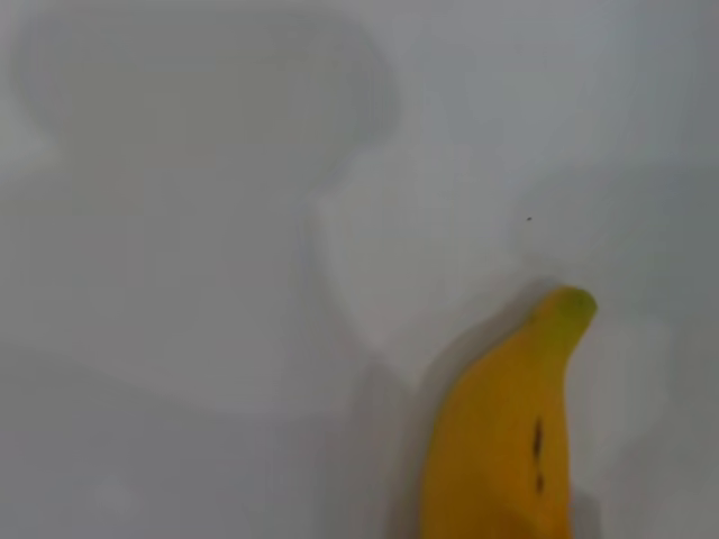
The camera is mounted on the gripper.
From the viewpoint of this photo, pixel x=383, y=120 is 19 cm away.
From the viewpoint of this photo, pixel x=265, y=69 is 18 cm away.
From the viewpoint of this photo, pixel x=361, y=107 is 19 cm away.
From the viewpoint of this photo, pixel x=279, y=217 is 18 cm away.
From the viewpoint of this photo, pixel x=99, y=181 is 16 cm away.
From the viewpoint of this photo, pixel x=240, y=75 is 18 cm away.
